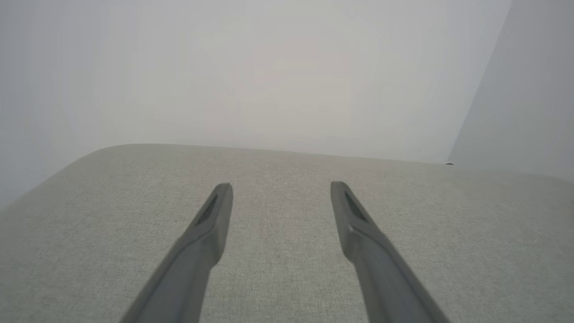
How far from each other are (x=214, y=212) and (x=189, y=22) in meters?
0.61

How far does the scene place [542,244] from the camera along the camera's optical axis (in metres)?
0.30

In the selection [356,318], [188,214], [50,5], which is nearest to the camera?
[356,318]

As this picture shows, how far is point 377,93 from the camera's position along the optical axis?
2.165 ft

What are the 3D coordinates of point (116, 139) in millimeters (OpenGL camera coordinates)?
(-489, 64, -693)

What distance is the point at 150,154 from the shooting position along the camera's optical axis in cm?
46.1

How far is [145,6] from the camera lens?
53.4 cm

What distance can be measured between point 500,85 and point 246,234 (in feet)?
2.50

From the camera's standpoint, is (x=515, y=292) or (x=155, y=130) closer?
(x=515, y=292)

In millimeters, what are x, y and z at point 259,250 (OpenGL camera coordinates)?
(-30, -94, -268)

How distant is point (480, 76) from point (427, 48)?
17.9 cm

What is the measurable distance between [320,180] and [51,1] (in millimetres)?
735

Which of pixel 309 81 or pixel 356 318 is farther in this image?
pixel 309 81

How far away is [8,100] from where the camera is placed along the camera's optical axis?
61.2 cm

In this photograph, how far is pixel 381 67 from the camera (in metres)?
0.63

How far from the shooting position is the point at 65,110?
2.113ft

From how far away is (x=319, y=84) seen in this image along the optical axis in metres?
0.64

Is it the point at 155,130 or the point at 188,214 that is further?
the point at 155,130

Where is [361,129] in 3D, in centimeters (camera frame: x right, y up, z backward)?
(21.3, 9.3, -70.9)

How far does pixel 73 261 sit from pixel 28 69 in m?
0.65

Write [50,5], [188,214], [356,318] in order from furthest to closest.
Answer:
[50,5] → [188,214] → [356,318]

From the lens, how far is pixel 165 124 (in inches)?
26.72

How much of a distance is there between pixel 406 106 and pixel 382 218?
473mm
